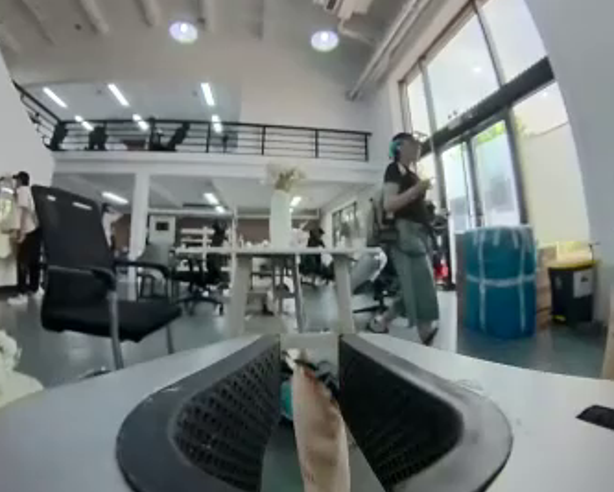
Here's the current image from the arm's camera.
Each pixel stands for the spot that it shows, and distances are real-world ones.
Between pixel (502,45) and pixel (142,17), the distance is 6.65 m.
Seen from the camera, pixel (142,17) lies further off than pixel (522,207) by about 1.39 m.
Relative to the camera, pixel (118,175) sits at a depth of 4.89 m.
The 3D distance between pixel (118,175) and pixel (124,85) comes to 1.97 m.
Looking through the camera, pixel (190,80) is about 4.79 m away.
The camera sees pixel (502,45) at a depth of 2.55 m.
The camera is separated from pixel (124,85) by 4.64 m.
